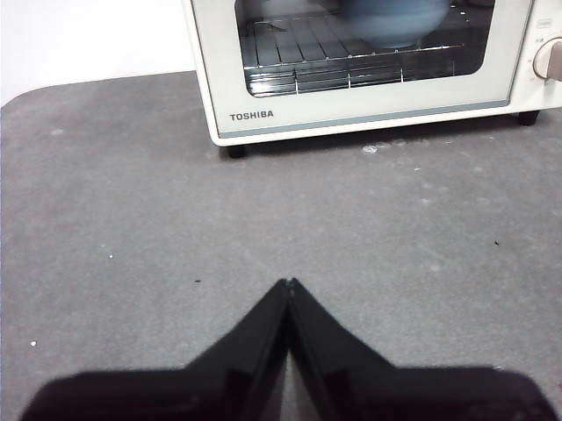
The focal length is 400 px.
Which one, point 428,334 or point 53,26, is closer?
point 428,334

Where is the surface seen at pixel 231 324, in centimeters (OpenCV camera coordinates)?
(-3.6, 7.2, 25.2)

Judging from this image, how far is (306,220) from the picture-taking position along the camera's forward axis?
331 mm

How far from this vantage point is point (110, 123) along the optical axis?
1.724ft

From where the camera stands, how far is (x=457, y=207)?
330 millimetres

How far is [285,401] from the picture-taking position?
0.684 feet

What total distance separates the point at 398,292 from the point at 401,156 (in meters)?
0.183

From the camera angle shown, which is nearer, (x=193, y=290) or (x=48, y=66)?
(x=193, y=290)

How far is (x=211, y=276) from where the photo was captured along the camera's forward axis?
0.941ft

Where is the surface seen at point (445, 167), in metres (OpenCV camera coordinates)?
(0.150, -0.041, 0.380)

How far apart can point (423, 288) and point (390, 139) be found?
0.707 ft

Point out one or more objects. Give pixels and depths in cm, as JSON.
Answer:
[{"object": "bowl", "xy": [395, 19], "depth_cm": 35.9}, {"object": "oven", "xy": [369, 71], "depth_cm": 37.8}]

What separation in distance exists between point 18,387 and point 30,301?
70mm

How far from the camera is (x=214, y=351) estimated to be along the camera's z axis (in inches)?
3.36

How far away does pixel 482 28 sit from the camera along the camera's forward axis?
1.181 ft

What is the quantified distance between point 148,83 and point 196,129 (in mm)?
215

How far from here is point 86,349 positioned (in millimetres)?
245
